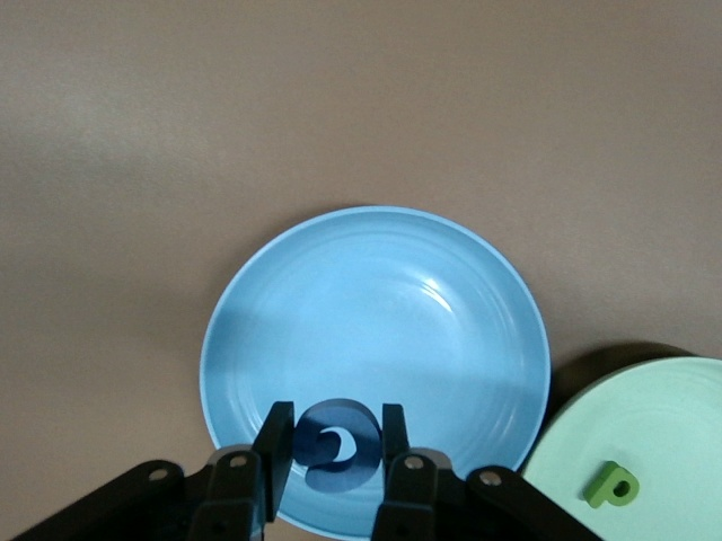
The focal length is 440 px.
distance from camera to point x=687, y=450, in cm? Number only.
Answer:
28.4
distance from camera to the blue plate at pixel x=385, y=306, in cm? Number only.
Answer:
26.0
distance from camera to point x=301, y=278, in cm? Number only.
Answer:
25.3
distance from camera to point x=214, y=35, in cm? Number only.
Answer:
24.1
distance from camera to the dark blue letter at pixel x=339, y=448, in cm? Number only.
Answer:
15.1
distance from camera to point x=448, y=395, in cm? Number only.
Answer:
26.9
